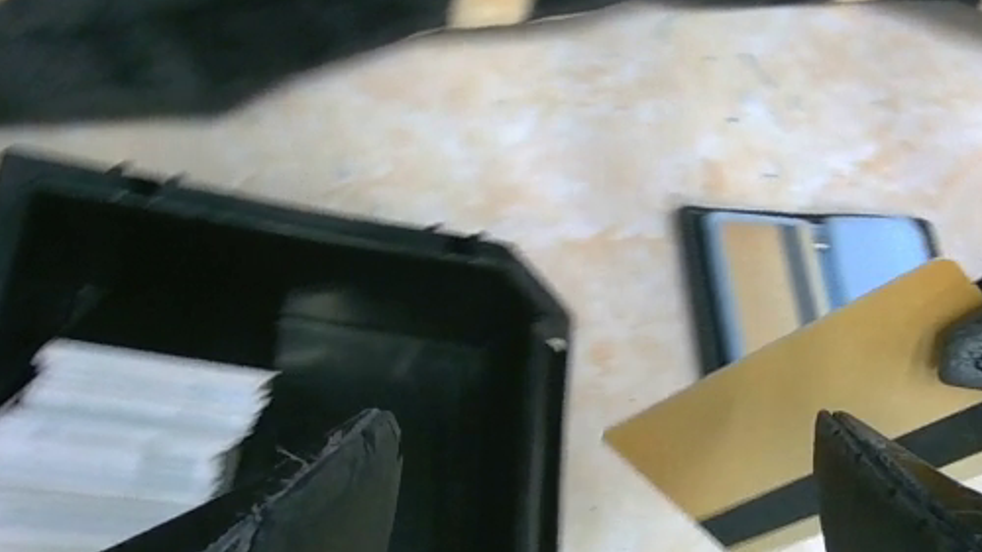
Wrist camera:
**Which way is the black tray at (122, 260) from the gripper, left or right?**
Left.

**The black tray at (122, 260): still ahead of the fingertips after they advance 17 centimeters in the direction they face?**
No.

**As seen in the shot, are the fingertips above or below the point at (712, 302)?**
Below.

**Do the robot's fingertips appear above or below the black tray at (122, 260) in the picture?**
Below.

